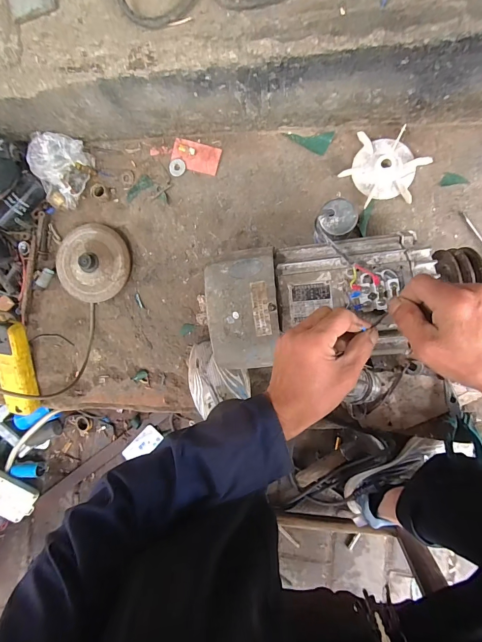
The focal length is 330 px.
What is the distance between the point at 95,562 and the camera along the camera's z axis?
24.8 cm

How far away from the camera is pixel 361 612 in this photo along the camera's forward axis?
16.22 inches

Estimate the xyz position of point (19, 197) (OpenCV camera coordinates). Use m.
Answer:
(-0.407, -0.228, 0.605)

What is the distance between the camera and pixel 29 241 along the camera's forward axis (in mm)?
647

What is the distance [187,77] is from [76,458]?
2.865 feet

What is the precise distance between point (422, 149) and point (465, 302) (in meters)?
0.393

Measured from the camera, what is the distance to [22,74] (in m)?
0.478

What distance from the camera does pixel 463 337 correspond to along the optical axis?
0.279 metres

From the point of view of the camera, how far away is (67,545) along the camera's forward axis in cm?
26.7

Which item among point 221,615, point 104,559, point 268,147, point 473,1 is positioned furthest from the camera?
point 268,147

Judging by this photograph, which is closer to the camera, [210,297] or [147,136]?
[210,297]

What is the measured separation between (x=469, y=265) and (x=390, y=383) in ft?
0.769

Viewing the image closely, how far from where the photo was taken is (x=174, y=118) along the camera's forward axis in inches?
21.56

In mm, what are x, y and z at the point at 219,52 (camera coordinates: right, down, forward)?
(-28, -344, 421)

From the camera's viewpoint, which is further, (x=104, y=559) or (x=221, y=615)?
(x=104, y=559)

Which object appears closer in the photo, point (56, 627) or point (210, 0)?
point (56, 627)

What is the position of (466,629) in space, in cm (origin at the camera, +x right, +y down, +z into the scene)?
(22.7, 31.1, 33.1)

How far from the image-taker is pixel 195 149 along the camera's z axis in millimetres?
597

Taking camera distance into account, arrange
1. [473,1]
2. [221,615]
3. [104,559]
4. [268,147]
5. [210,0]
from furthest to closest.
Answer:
1. [268,147]
2. [210,0]
3. [473,1]
4. [104,559]
5. [221,615]

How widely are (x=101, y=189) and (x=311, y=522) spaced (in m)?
0.826

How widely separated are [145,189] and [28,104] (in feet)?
0.681

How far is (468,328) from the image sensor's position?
0.912 ft

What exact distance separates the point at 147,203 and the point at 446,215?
52.1 cm
